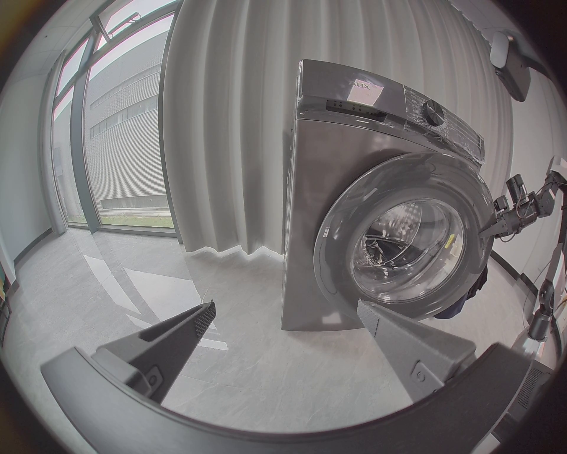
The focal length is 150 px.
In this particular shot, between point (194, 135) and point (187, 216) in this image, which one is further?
point (187, 216)

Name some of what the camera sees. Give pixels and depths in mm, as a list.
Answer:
- machine (367, 194): 271 mm

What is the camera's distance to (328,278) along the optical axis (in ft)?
1.208

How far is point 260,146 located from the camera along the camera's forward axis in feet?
2.472

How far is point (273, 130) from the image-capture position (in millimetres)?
689

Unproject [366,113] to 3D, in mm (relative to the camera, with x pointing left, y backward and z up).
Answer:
(-154, -225, 211)

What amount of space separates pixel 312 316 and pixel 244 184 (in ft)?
2.285

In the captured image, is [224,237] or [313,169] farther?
[224,237]

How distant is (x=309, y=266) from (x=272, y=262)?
623mm

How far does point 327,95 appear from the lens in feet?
0.685

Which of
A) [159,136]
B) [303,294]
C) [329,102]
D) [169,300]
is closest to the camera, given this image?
[329,102]

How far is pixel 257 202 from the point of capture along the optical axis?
0.879 meters

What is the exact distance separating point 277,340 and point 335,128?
0.716 metres

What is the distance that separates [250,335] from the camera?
0.548m

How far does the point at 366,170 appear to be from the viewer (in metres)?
0.278

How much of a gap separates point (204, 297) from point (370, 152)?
885mm

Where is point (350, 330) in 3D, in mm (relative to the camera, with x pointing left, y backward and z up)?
(-298, -570, -462)

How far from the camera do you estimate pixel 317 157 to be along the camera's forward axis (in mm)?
272
